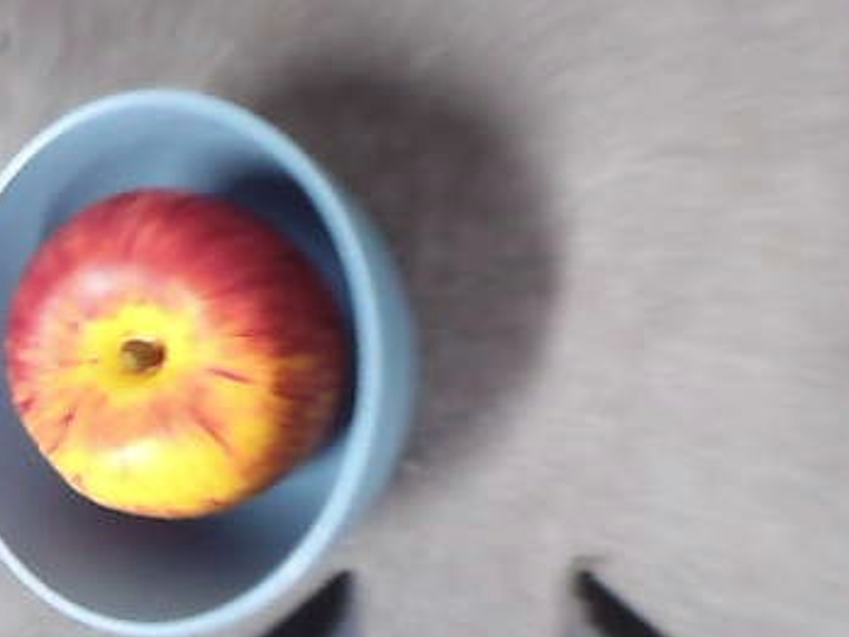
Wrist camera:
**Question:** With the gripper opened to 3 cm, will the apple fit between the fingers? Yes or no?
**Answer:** No

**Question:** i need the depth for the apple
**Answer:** Approximately 23.6 cm

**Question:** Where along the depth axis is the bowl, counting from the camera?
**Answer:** Approximately 26.6 cm

